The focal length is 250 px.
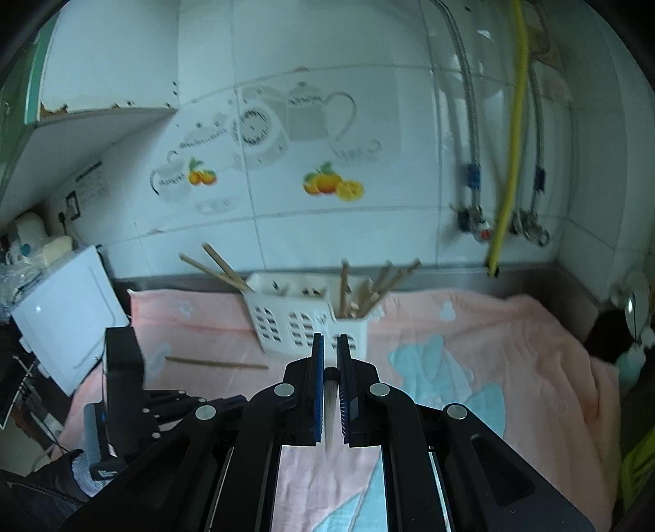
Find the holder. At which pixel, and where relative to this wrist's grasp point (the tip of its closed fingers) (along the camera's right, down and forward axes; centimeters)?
[307,323], offset (-2.9, 3.0, 23.5)

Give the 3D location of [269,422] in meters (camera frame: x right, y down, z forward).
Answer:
(-0.016, 0.042, 0.063)

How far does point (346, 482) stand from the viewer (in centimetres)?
23.0

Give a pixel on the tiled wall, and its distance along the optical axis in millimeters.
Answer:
[328, 123], 345 millimeters

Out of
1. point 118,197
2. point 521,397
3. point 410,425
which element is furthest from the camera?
point 118,197

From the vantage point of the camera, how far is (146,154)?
1.245 feet

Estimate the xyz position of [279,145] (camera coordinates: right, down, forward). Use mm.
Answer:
(-79, -220, 369)

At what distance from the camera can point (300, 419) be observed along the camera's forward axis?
0.072m

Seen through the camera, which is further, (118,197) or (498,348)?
(118,197)

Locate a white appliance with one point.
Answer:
[66, 315]

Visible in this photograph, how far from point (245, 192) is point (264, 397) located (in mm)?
411

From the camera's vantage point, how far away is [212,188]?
1.362 feet

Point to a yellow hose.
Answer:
(512,135)

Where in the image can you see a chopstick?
[330, 393]

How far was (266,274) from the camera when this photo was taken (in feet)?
1.372

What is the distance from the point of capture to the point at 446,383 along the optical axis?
34.3 centimetres

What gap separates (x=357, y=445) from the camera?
0.224 ft

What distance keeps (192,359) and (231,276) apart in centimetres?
21.8

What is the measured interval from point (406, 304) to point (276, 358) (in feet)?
0.840

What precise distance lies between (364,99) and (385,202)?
0.178 metres

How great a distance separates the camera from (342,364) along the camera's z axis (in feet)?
0.328

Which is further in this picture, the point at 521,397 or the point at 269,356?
the point at 269,356
